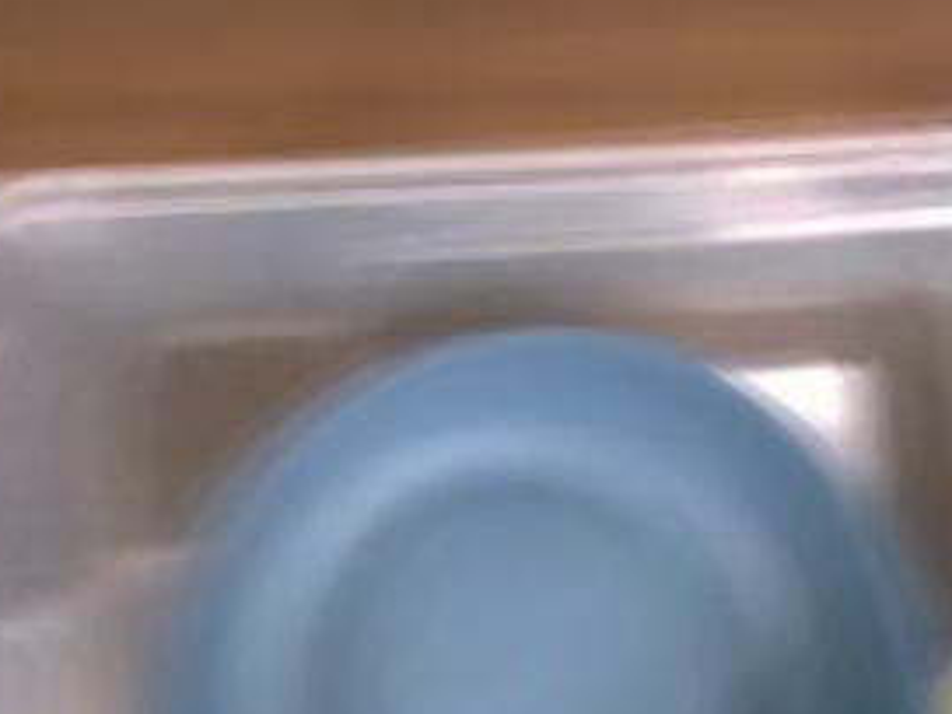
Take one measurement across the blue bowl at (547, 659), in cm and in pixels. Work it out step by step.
Actual span ≈ 19.5 cm
Edges: (173, 626), (929, 626)
Span in the image = 929 − 173 = 756 px
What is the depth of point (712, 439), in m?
0.32
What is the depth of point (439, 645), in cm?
32.8
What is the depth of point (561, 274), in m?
0.31
